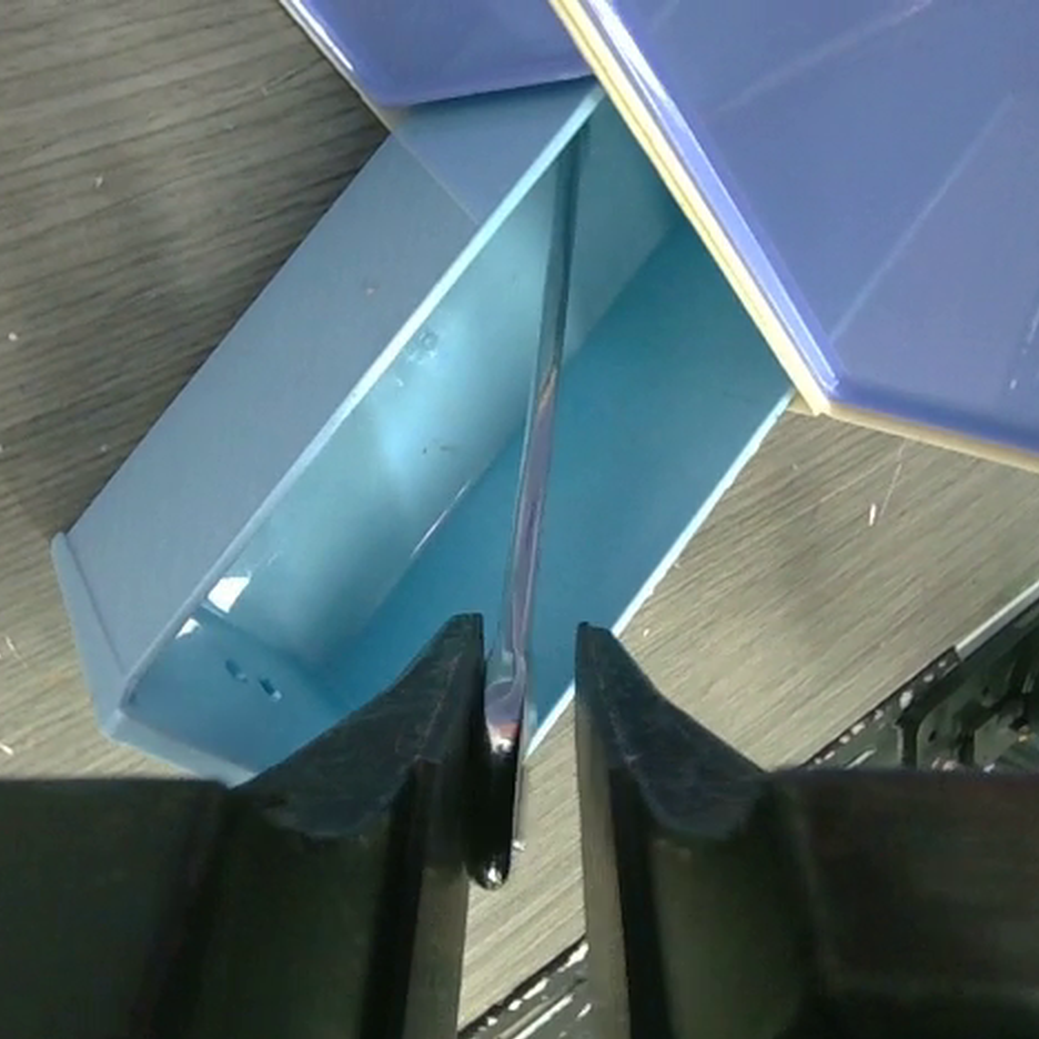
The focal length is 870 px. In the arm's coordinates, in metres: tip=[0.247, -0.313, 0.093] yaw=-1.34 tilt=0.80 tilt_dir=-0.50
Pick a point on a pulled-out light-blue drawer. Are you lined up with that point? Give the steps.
Pulled-out light-blue drawer: pixel (311, 509)
Where the gripper would land if lowered vertically: (349, 525)
Offset right in the image ≈ -0.009 m
Offset up in the image ≈ 0.005 m
Image right, in the arm's axes = (cos(yaw), sin(yaw)) = (cos(-1.34), sin(-1.34)) = (0.229, -0.973)
Image up, in the arm's axes = (-sin(yaw), cos(yaw)) = (0.973, 0.229)
Move = offset right × image right + offset up × image up = -0.009 × (0.229, -0.973) + 0.005 × (0.973, 0.229) = (0.003, 0.010) m
Target = tip + move = (0.247, -0.313) + (0.003, 0.010) = (0.250, -0.303) m
Distance to move = √(0.003² + 0.010²) = 0.010 m
Lined up (within 0.02 m)? 0.010 < 0.02, so yes
